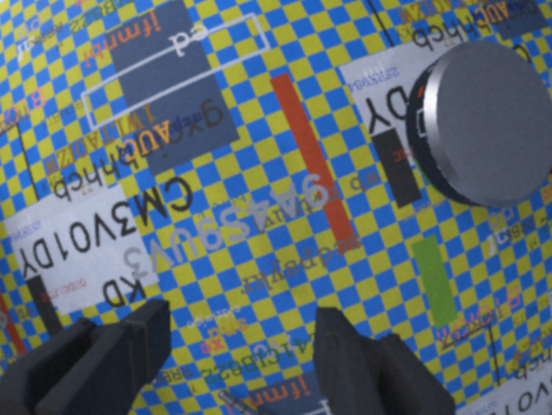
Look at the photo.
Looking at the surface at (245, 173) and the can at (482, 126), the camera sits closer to the can at (482, 126).
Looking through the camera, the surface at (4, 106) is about 18cm away.
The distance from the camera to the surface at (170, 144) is 18cm.
